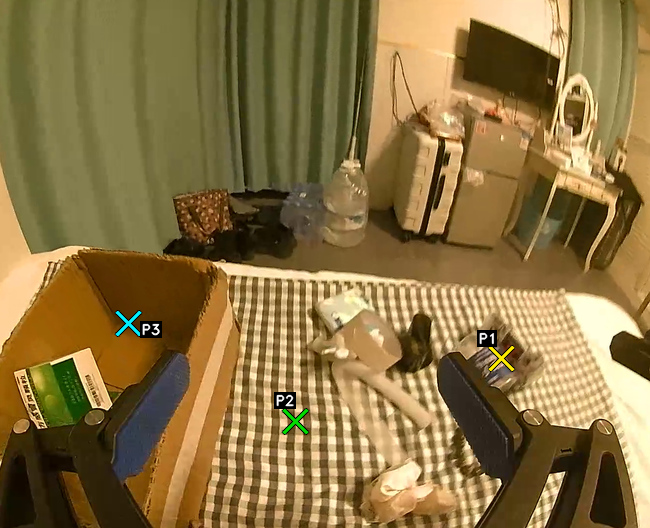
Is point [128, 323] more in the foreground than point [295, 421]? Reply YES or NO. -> NO
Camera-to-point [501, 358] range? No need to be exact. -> About 0.3 m
